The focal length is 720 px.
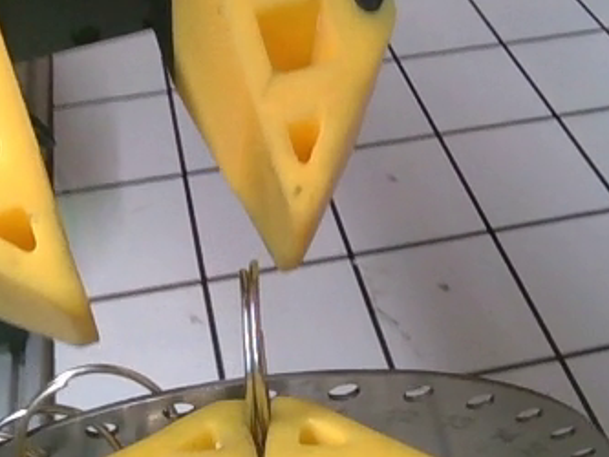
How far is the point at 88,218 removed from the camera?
1.657ft

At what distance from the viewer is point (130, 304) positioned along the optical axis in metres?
0.46

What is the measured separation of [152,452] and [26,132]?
0.04 metres

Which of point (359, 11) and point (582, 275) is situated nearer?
point (359, 11)

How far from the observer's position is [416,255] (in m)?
0.50

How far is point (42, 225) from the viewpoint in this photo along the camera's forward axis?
0.09 metres

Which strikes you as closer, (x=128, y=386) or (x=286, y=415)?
(x=286, y=415)

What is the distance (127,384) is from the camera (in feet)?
1.40

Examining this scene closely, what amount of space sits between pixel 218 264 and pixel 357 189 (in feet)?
0.39

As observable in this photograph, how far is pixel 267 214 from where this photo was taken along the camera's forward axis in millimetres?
107

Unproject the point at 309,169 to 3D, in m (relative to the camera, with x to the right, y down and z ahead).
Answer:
(0.001, -0.008, 0.097)

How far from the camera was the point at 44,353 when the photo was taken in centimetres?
43.4

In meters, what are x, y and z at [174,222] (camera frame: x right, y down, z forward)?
(-0.092, -0.005, 0.507)

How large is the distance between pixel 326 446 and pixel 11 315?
4.5 centimetres

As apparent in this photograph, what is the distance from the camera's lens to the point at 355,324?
18.09 inches

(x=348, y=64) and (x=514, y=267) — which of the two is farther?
(x=514, y=267)

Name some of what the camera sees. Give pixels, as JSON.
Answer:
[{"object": "small steel keyring", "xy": [251, 311]}, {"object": "curved perforated strip", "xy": [483, 399]}]

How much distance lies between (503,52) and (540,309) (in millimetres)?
271
